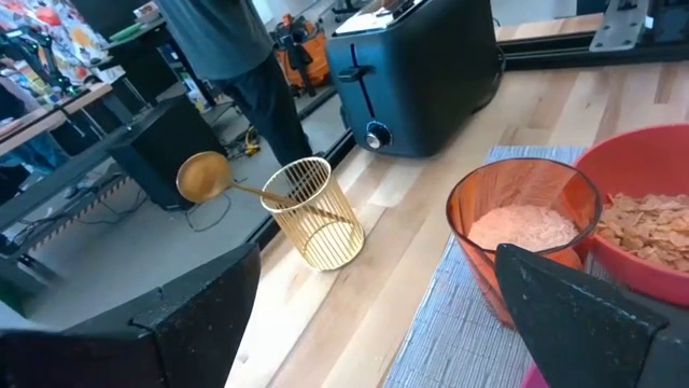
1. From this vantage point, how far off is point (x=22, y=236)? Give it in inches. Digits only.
92.9
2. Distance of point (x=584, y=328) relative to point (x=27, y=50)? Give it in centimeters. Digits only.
304.7
